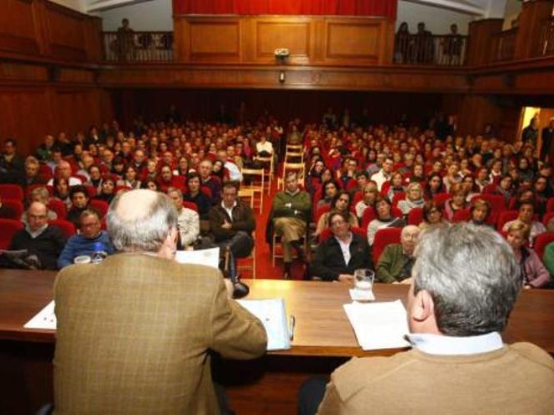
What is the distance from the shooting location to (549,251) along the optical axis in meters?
3.54

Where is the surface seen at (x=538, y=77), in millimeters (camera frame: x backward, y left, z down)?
(-8060, -5442, -2706)

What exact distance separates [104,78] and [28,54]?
123 inches

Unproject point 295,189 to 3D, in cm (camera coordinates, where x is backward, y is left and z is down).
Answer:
(-544, -25, -26)

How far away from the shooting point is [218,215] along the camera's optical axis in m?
4.79

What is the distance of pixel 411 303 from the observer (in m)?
1.01

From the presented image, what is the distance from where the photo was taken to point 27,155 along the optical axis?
30.2 ft

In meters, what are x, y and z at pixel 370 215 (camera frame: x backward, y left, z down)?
(-4.77, -1.14, 0.10)

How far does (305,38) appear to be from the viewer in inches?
453

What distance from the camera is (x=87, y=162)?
23.7 feet

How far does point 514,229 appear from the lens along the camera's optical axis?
3242 millimetres

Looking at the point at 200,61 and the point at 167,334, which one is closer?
the point at 167,334

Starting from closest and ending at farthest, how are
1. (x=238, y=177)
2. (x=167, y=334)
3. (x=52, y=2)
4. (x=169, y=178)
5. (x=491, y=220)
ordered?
(x=167, y=334), (x=491, y=220), (x=169, y=178), (x=238, y=177), (x=52, y=2)

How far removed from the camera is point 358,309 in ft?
6.34

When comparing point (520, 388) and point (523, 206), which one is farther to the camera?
point (523, 206)

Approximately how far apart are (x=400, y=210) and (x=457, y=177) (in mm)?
2321

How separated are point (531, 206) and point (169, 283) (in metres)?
4.34

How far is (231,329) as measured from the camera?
130cm

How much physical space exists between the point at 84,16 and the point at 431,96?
40.9 ft

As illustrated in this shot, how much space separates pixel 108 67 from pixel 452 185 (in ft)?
35.0

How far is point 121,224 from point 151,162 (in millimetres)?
5403

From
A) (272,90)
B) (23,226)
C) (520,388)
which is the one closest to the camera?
(520,388)
